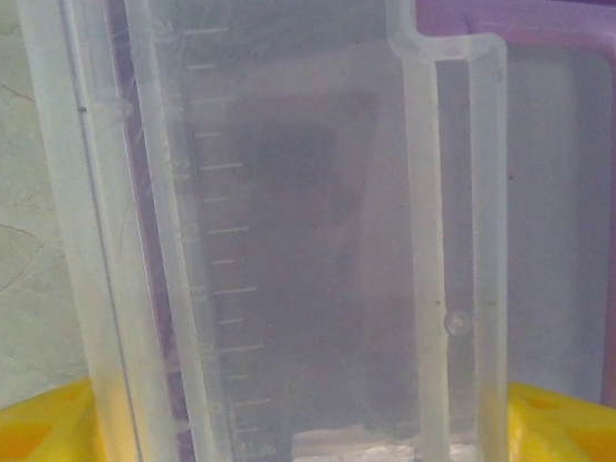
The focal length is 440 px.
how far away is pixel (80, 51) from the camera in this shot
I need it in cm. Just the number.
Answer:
17.1
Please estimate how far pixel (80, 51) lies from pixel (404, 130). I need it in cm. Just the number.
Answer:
14.0
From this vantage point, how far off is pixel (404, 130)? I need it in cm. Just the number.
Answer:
20.4
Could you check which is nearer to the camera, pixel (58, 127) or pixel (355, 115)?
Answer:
pixel (58, 127)
